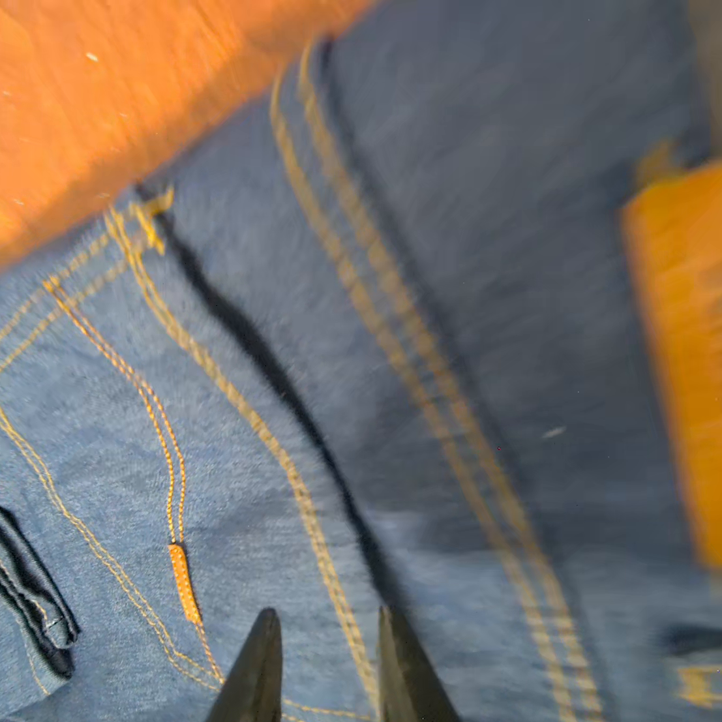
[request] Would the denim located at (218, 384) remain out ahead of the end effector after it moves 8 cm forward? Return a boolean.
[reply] false
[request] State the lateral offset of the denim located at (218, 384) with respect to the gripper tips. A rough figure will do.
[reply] left: 3 cm
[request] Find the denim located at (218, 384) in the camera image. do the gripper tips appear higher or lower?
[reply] lower
